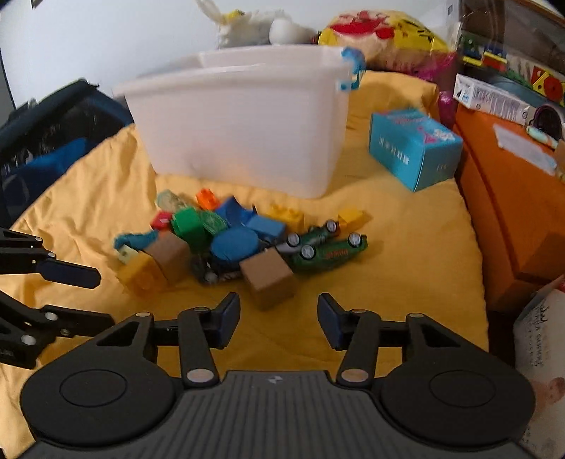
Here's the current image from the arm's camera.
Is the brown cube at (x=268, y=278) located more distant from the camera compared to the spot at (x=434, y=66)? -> no
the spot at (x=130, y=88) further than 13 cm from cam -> yes
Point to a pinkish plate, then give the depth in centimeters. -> No pinkish plate in view, so I can't say.
